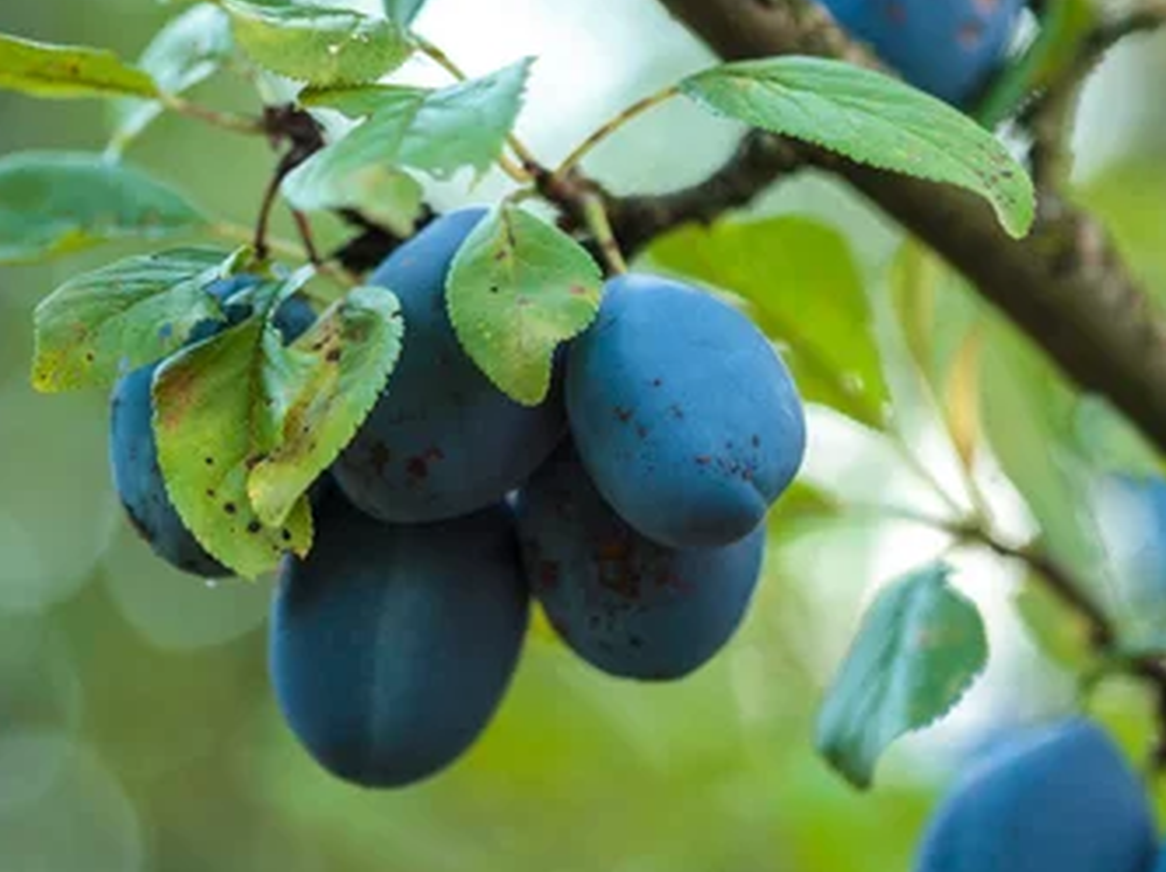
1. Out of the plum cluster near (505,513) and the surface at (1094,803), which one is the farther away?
The surface at (1094,803) is the more distant one.
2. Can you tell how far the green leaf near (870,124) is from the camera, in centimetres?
Depth: 39.2 centimetres.
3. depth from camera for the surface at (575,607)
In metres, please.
Its depth is about 0.424 metres.
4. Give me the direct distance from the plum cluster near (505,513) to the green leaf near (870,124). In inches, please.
I get 3.2 inches.
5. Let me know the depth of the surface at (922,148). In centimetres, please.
39.1 centimetres.
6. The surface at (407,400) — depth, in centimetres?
Close to 39.2 centimetres.
